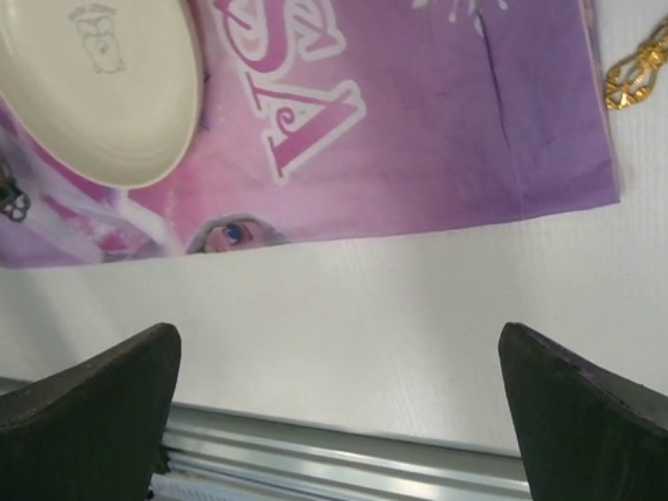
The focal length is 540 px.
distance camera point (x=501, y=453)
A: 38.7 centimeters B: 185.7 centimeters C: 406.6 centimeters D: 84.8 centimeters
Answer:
A
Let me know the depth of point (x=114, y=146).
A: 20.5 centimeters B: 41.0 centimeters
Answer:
B
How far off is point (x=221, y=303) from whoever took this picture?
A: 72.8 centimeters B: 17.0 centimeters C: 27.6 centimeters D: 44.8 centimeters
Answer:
D
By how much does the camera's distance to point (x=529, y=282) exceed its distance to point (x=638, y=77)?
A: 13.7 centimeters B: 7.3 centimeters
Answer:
B
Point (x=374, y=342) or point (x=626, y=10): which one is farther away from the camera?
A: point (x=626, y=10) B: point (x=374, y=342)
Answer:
B
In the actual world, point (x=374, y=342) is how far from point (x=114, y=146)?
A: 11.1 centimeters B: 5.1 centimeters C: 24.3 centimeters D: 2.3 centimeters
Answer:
C
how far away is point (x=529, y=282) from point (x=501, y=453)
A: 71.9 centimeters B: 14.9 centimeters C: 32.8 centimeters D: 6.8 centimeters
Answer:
B
